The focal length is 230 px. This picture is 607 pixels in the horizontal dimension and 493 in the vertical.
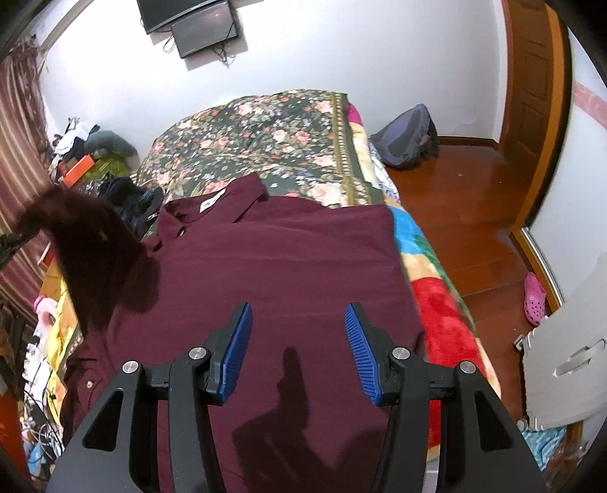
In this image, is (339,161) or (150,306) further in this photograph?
(339,161)

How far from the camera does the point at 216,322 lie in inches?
7.39

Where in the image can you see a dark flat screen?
(170, 9)

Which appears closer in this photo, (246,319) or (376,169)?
(246,319)

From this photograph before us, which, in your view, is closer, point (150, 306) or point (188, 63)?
point (150, 306)

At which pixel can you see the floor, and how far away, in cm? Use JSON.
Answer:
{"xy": [466, 189], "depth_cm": 108.1}

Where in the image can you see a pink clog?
(535, 299)

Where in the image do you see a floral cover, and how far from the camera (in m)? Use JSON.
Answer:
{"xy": [258, 132], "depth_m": 0.662}

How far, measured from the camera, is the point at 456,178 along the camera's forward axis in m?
1.160

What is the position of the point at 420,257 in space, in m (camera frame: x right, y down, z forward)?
(0.152, 0.007, 0.258)

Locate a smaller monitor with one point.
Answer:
(205, 34)

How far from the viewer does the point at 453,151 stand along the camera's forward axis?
135.9cm

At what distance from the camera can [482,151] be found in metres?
1.320

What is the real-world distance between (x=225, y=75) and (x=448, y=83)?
1.516 m

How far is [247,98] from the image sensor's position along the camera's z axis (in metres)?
0.689

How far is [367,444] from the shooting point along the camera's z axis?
0.099 metres

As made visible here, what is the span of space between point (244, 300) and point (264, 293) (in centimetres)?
1.9

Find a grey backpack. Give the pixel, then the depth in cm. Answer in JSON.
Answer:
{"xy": [406, 140], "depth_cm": 116.0}

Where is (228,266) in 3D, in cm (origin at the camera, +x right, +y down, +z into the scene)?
(-7.0, 1.6, 23.7)

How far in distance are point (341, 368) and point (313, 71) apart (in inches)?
60.90

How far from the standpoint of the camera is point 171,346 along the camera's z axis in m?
0.176

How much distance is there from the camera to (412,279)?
0.225 m

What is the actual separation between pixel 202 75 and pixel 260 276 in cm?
155.9
